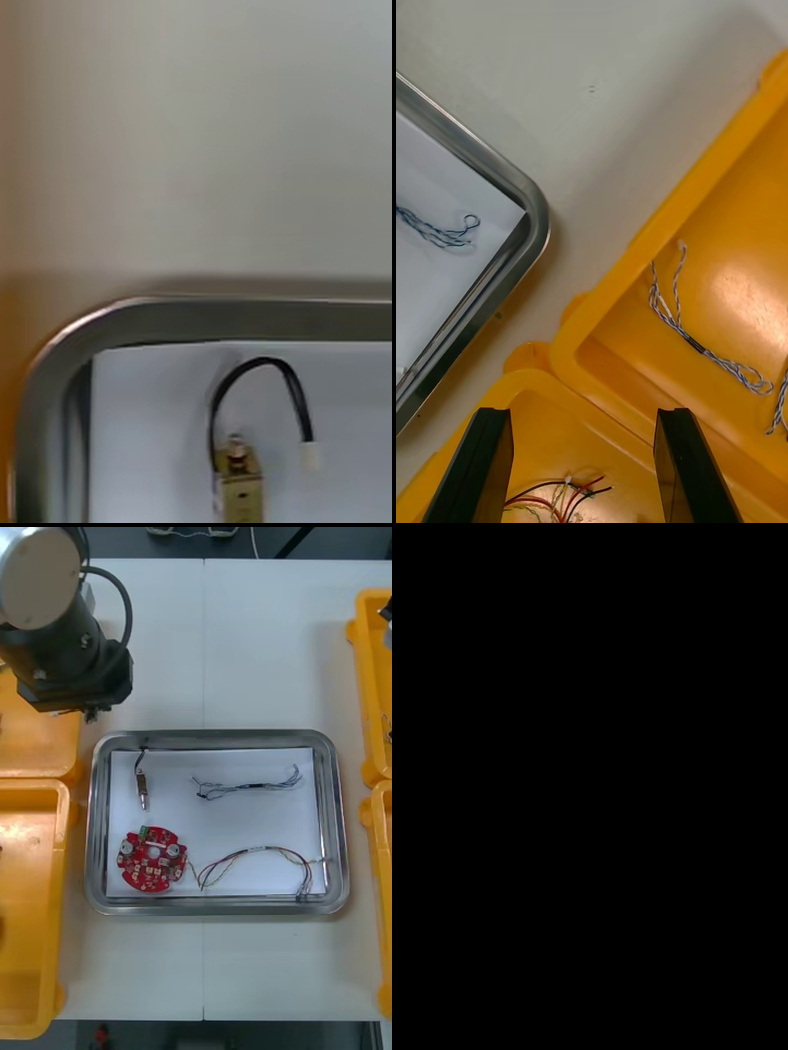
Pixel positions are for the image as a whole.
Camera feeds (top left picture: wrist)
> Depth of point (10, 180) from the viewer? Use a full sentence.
Point (10, 180) appears at a camera distance of 8.1 in.
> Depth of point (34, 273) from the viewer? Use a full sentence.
Point (34, 273) appears at a camera distance of 8.5 in.
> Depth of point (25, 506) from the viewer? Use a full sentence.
Point (25, 506) appears at a camera distance of 8.0 in.
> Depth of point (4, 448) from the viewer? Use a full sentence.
Point (4, 448) appears at a camera distance of 9.1 in.
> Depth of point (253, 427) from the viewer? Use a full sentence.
Point (253, 427) appears at a camera distance of 9.5 in.
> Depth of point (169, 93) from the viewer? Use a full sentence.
Point (169, 93) appears at a camera distance of 8.1 in.
